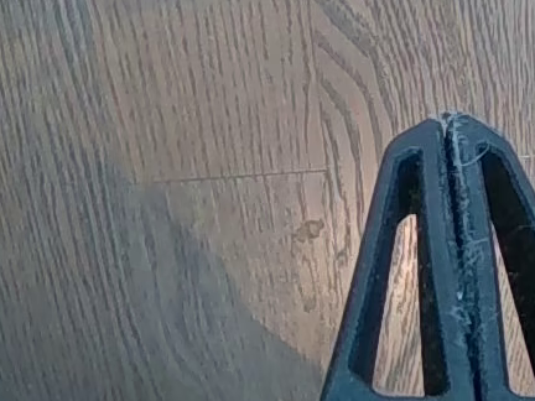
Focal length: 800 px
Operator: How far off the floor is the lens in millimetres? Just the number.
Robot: 441
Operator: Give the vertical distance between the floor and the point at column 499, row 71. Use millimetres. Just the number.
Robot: 0
